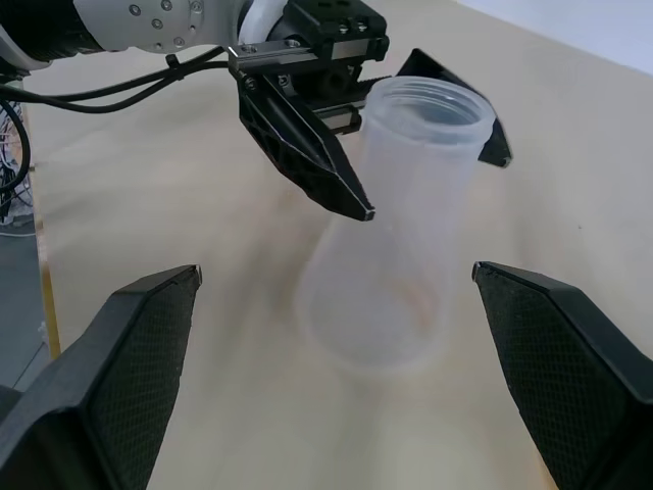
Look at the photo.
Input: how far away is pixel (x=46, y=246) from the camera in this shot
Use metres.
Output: roughly 0.248 m
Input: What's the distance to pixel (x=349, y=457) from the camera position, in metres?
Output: roughly 0.167 m
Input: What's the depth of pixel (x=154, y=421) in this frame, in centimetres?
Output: roughly 7.1 cm
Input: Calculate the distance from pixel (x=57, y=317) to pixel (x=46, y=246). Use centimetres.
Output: roughly 6.0 cm
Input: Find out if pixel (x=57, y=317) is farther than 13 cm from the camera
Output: yes
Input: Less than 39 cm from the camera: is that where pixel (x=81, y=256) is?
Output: yes
